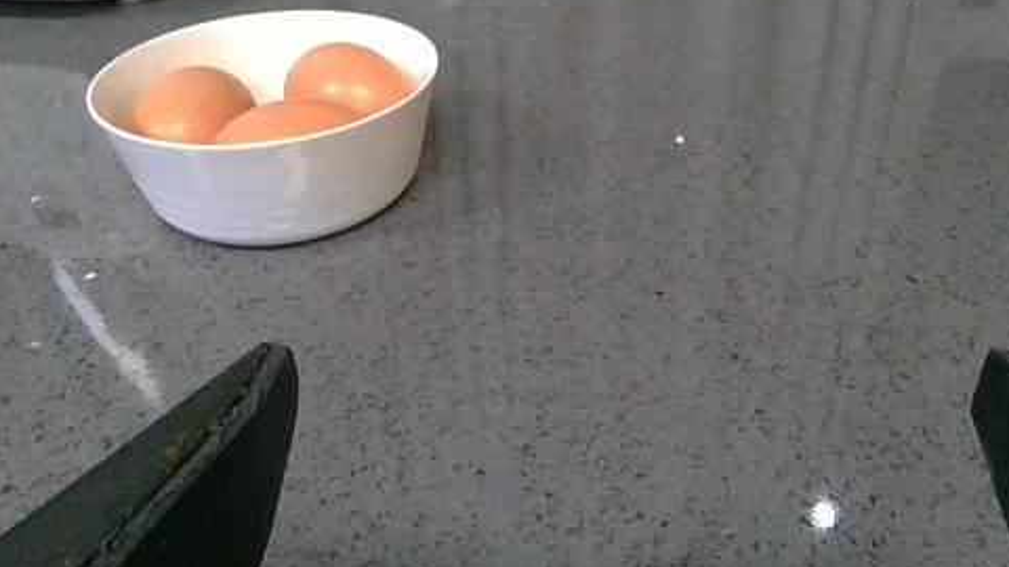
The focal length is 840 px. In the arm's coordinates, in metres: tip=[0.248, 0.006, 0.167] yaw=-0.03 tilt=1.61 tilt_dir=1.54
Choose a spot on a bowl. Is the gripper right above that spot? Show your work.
Bowl: at (307, 185)
Where the gripper would land: below the image
Gap right in the image ≈ -0.088 m
Gap up in the image ≈ 0.155 m
Image right, in the arm's axes = (cos(yaw), sin(yaw)) = (cos(-0.03), sin(-0.03)) = (1.000, -0.030)
Image up, in the arm's axes = (-sin(yaw), cos(yaw)) = (0.030, 1.000)
Move = gap right × image right + gap up × image up = -0.088 × (1.000, -0.030) + 0.155 × (0.030, 1.000) = (-0.083, 0.158) m
Target = tip + move = (0.248, 0.006) + (-0.083, 0.158) = (0.165, 0.164) m
Distance to move = √((-0.083)² + 0.158²) = 0.178 m
Lined up (within 0.02 m)? 0.178 ≥ 0.02, so no
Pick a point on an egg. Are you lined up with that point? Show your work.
Egg: at (186, 106)
Where the gripper would land: below the image
Gap right in the image ≈ -0.137 m
Gap up in the image ≈ 0.187 m
Image right, in the arm's axes = (cos(yaw), sin(yaw)) = (cos(-0.03), sin(-0.03)) = (1.000, -0.030)
Image up, in the arm's axes = (-sin(yaw), cos(yaw)) = (0.030, 1.000)
Move = gap right × image right + gap up × image up = -0.137 × (1.000, -0.030) + 0.187 × (0.030, 1.000) = (-0.131, 0.191) m
Target = tip + move = (0.248, 0.006) + (-0.131, 0.191) = (0.117, 0.197) m
Distance to move = √((-0.131)² + 0.191²) = 0.232 m
Lined up (within 0.02 m)? 0.232 ≥ 0.02, so no
